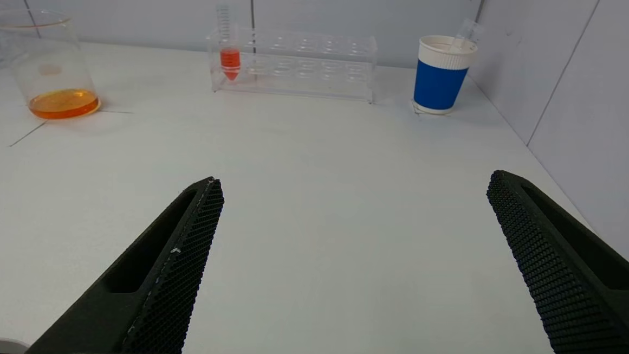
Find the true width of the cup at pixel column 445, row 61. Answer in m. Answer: approx. 0.063 meters
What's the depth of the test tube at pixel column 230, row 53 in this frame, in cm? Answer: approx. 49.8 centimeters
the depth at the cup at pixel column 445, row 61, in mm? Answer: approx. 454 millimeters
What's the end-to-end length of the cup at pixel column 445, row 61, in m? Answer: approx. 0.110 meters
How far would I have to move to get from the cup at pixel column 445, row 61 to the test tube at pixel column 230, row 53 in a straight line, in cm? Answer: approx. 29.4 centimeters
